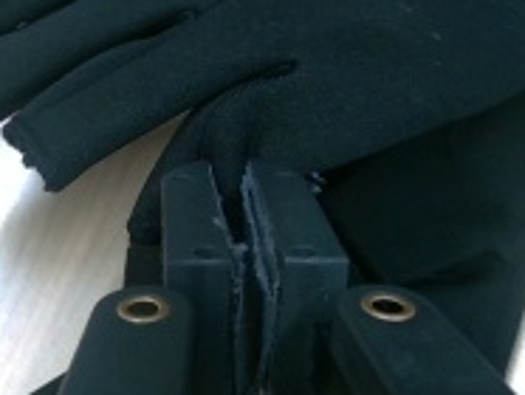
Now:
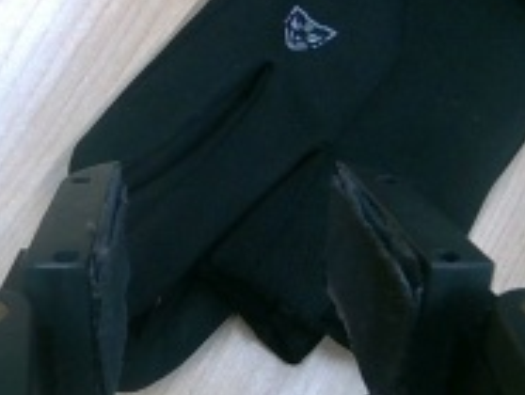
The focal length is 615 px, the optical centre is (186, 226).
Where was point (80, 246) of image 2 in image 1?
on the gripper
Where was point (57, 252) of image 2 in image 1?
on the gripper
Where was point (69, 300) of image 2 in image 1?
on the gripper
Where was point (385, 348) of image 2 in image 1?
on the gripper
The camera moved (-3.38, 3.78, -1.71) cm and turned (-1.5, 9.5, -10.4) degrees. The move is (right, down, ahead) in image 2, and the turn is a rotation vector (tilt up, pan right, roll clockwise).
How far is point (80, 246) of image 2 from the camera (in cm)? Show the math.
In image 1: it moves with the camera, so can't triangulate
Depth ≈ 8.2 cm
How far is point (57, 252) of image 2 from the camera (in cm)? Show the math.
In image 1: it moves with the camera, so can't triangulate
Depth ≈ 8.0 cm
